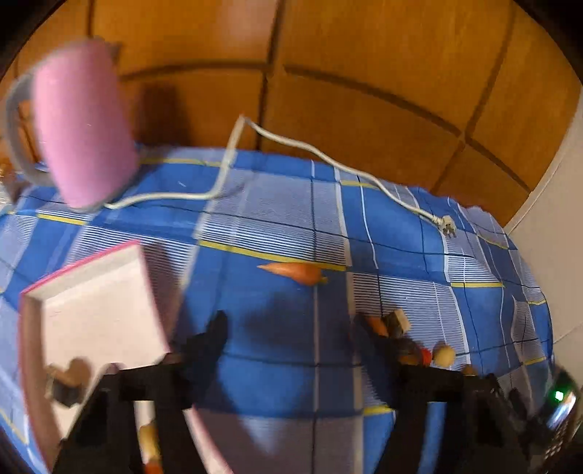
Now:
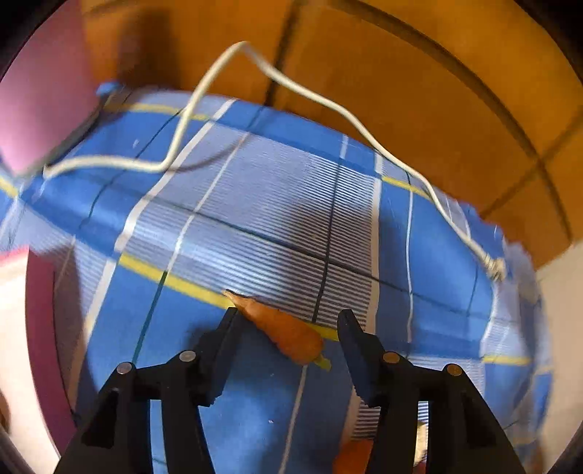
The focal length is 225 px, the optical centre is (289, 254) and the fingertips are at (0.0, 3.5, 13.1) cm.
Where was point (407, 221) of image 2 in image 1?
[361, 203]
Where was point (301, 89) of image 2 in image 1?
[282, 139]
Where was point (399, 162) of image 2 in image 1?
[351, 170]
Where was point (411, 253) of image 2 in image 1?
[367, 221]
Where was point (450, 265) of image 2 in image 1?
[399, 224]
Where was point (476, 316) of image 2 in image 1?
[431, 255]
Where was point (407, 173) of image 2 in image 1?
[357, 175]
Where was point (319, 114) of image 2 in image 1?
[293, 151]
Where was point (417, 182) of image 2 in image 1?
[365, 180]
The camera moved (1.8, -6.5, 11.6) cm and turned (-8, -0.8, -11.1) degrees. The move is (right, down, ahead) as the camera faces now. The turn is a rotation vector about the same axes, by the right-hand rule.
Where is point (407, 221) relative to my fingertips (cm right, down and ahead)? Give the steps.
In image 1: (361, 203)
Lens distortion: noticeable, but triangulation still works here
Corrected for the turn = (361, 203) rotated by (8, 0.8, 11.1) degrees = (379, 185)
Disparity in y = 185 - 221 = -36 px
Pixels from centre = 185 - 254 = -69 px
Depth = (focal length * move down - pixels from centre * move ahead) / disparity = (225 * (-6.5) - (-69) * 11.6) / (-36) = (-1462.5 - (-800.4)) / (-36) = -662.1 / (-36) = 18.4 cm
Right of the camera ≈ 10.9 cm
Down from the camera ≈ -3.0 cm
Offset = (right, down, depth) - fingertips = (10.9, -3.0, 18.4) - (0.0, 3.5, 13.1) = (10.9, -6.5, 5.3) cm
Between the fingers? no
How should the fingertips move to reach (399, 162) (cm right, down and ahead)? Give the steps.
In image 1: (351, 170)
Lens distortion: too large to triangulate
Estimated depth ≈ 20.7 cm
Right of the camera ≈ 11.9 cm
Down from the camera ≈ -9.9 cm
Offset = (right, down, depth) - fingertips = (11.9, -9.9, 20.7) - (0.0, 3.5, 13.1) = (11.9, -13.4, 7.6) cm
Between the fingers? no
